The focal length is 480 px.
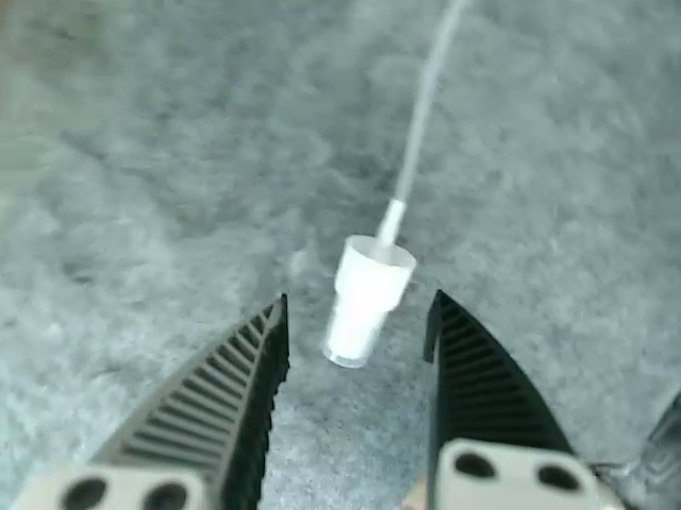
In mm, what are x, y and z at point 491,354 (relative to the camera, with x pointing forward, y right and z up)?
(107, 33, -21)

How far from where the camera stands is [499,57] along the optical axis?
14.2cm

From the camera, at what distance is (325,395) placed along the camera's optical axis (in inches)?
7.05

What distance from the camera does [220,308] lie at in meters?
0.173

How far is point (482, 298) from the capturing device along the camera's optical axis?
16.2 centimetres

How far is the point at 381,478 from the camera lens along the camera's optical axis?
18.7 centimetres

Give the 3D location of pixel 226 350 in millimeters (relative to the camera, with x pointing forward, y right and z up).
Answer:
(108, -26, -21)

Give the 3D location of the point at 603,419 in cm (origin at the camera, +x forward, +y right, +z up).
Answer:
(16.9, 9.3, -5.7)

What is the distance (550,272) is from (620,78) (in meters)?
0.061

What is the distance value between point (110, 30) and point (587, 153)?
0.501ft

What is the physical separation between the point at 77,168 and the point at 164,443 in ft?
0.392

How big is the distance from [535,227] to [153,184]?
0.418 ft

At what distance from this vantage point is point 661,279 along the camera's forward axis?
0.505ft

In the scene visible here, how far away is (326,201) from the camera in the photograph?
159mm

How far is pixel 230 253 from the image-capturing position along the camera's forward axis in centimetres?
16.7

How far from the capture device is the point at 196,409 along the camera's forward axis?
9.2cm

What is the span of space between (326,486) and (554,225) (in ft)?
0.426

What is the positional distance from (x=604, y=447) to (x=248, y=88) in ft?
0.572
